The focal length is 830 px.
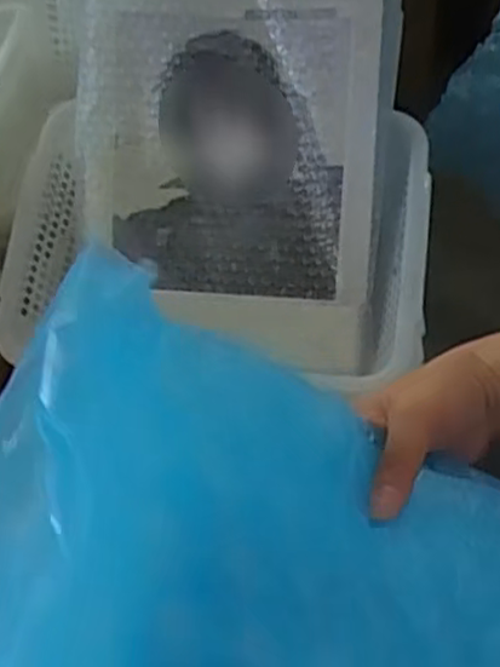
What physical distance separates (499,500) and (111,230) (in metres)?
0.46

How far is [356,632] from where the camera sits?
32.8cm

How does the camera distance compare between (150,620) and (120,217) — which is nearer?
(150,620)

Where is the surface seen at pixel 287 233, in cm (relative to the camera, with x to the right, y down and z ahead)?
(3.3, -8.6, 72.4)

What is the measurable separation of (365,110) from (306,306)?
17.2cm

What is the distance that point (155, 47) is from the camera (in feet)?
2.36

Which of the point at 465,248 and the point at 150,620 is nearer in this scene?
the point at 150,620

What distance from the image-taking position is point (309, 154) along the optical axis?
0.72 meters

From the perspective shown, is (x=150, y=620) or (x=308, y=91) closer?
(x=150, y=620)

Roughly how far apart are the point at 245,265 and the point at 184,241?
5.9cm

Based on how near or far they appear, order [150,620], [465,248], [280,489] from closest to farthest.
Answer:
[150,620], [280,489], [465,248]

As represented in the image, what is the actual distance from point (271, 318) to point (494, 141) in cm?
30.9

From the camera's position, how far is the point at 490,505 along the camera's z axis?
400 mm

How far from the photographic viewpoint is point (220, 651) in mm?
294

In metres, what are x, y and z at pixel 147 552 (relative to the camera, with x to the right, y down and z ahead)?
(-0.036, 0.076, 0.284)

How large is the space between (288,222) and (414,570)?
1.383ft

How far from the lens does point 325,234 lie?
0.72 metres

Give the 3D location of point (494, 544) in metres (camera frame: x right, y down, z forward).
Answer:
(0.117, 0.100, 0.383)

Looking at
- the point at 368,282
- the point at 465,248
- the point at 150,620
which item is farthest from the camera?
the point at 465,248

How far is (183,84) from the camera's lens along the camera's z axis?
2.373ft

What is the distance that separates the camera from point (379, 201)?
0.72 metres

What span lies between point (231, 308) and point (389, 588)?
1.353 ft

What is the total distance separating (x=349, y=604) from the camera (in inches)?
13.02
